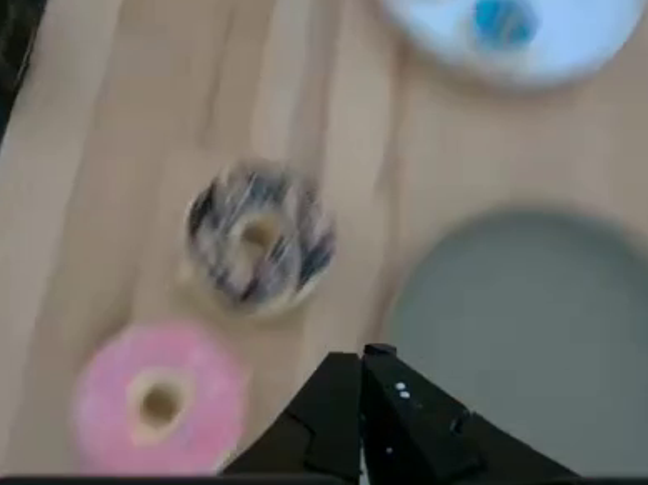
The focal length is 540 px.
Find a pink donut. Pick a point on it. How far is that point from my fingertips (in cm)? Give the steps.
Where the fingertips would meet: at (357, 363), depth: about 10.9 cm
Pink donut: at (164, 384), depth: about 25.1 cm
Forward = object depth - fingertip depth = 25.1 - 10.9 = 14.2 cm
Right of the fingertips: about -7.7 cm
Down from the fingertips: about 3.4 cm
Total distance = sqrt(forward^2 + right^2 + down^2) = sqrt(14.2^2 + (-7.7)^2 + 3.4^2) = 16.5 cm
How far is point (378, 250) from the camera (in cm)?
31.4
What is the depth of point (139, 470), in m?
0.242
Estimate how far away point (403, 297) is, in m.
0.290
